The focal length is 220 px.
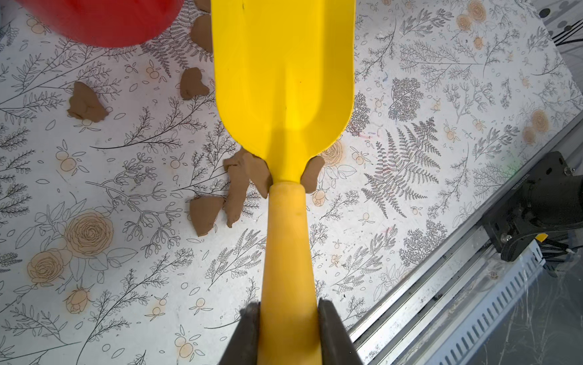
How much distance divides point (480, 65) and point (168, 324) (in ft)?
1.80

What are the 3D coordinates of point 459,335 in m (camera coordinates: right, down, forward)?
(0.220, 0.187, 0.297)

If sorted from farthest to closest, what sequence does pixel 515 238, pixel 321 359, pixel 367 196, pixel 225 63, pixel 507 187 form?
pixel 507 187, pixel 515 238, pixel 367 196, pixel 225 63, pixel 321 359

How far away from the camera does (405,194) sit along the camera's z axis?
304 millimetres

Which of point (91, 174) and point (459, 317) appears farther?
point (459, 317)

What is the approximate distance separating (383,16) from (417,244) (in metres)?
0.31

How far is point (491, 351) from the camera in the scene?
1.007ft

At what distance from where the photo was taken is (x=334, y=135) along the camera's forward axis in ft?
0.38

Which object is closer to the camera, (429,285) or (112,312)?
(112,312)

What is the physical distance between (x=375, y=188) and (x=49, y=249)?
346 millimetres

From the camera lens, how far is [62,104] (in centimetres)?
21.4

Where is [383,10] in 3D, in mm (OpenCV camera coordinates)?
(134, -234, 331)

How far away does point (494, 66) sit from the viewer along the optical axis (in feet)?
1.25

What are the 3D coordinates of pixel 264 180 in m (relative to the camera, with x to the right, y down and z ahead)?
(-0.013, -0.001, 0.107)

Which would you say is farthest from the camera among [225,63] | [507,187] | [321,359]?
[507,187]

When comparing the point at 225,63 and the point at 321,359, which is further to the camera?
the point at 225,63

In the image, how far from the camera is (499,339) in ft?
1.03

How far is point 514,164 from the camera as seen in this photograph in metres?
0.36

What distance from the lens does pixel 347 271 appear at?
270mm

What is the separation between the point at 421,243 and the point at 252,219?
0.23m

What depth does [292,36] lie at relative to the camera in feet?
0.37

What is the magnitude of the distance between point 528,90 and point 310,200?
0.44 m

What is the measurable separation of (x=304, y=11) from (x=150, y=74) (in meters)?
0.20
